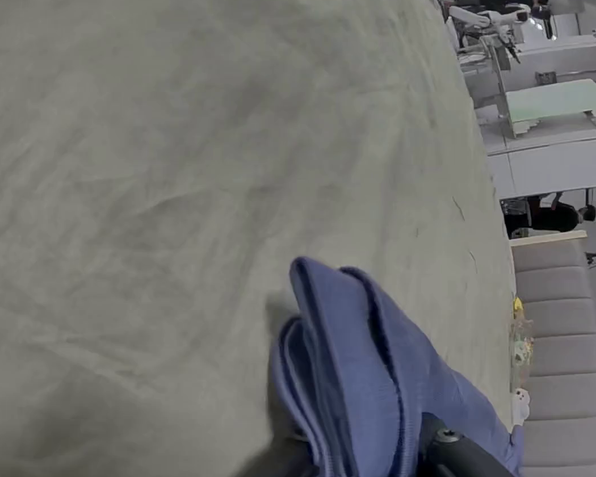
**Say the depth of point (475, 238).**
Around 17.7 inches

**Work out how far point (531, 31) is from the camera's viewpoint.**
Around 178.4 inches

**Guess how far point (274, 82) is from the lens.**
Around 4.4 inches

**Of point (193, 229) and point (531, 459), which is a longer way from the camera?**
Point (531, 459)

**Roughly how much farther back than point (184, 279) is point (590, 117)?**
Around 106.7 inches

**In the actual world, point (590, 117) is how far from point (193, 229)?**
Around 190.3 inches

